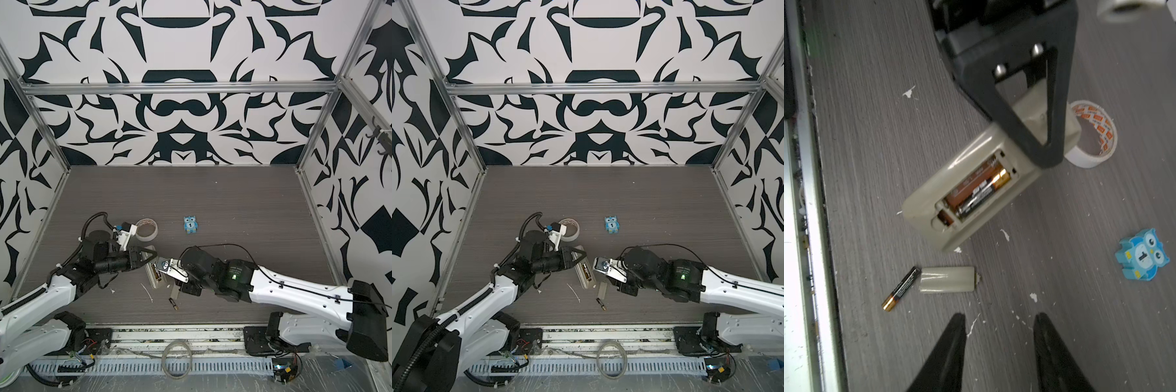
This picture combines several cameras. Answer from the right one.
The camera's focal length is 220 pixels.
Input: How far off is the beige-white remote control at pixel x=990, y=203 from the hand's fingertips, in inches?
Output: about 2.9 in
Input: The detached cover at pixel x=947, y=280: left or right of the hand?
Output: left
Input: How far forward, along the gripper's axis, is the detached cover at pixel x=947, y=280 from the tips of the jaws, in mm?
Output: about 110 mm
